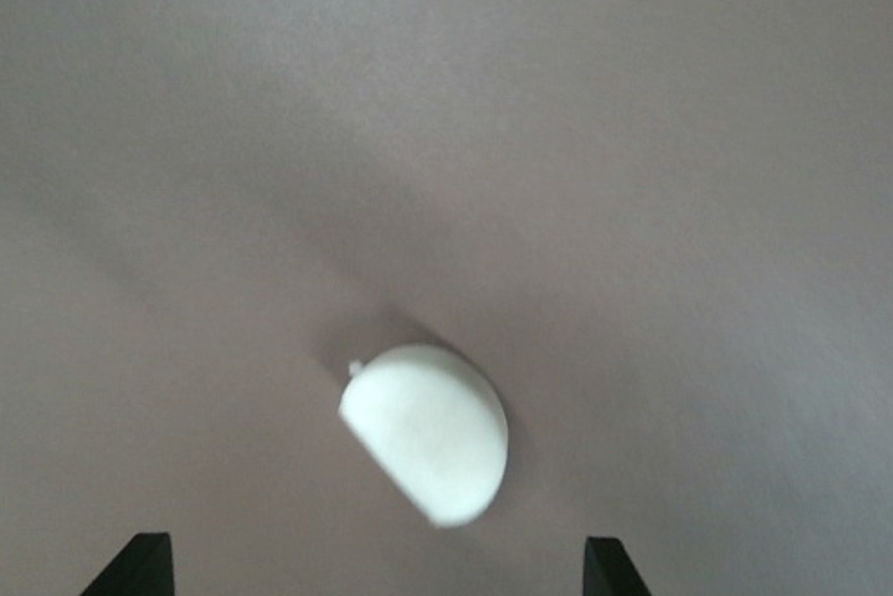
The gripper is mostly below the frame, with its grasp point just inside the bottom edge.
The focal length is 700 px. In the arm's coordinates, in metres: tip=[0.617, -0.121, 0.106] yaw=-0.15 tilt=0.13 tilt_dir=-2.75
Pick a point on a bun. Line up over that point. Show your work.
Bun: at (425, 434)
Going straight down, the gripper lands at: (416, 461)
Error right in the picture: about 0.004 m
Error up in the picture: about 0.009 m
Picture right, in the arm's axes = (cos(yaw), sin(yaw)) = (cos(-0.15), sin(-0.15)) = (0.989, -0.149)
Picture up, in the arm's axes = (-sin(yaw), cos(yaw)) = (0.149, 0.989)
Move = error right * picture right + error up * picture up = 0.004 * (0.989, -0.149) + 0.009 * (0.149, 0.989) = (0.005, 0.008) m
New position = tip + move = (0.617, -0.121) + (0.005, 0.008) = (0.622, -0.113) m
Distance to move = sqrt(0.005^2 + 0.008^2) = 0.009 m
Already lined up (within 0.02 m)? 0.009 < 0.02, so yes
